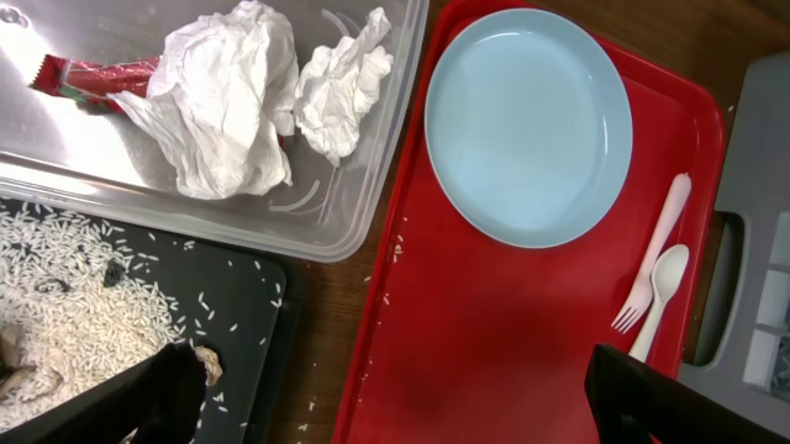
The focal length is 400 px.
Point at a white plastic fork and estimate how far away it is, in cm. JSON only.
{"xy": [640, 296], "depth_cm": 35.1}
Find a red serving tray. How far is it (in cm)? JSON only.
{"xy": [470, 359], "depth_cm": 31.8}
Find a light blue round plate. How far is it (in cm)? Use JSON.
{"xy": [527, 110], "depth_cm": 32.7}
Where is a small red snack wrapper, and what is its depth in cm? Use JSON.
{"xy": [80, 80], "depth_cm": 22.5}
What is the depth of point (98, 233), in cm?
24.7
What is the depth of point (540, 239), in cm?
31.8
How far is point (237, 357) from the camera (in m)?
0.270
